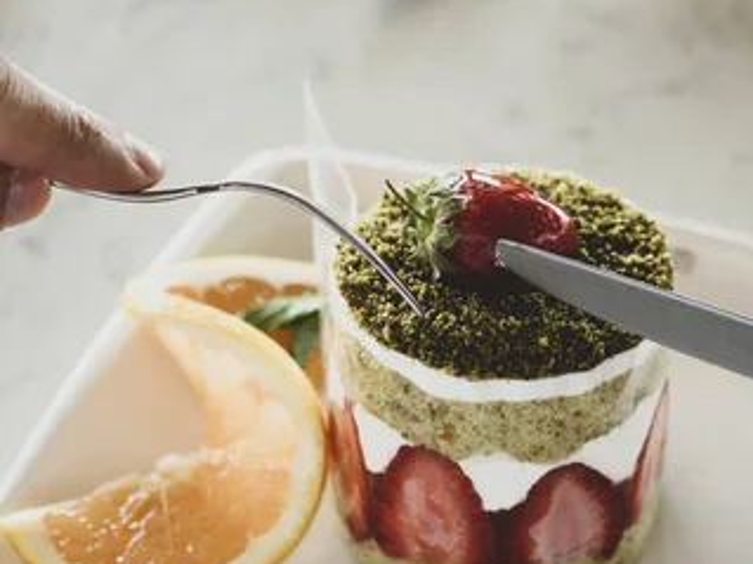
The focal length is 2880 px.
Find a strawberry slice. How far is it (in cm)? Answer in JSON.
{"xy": [647, 463], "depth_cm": 65.1}
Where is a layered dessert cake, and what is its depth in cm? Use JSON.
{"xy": [494, 397], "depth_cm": 61.8}
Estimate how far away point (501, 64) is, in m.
0.84
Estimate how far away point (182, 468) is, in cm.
65.7
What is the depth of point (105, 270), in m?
0.76
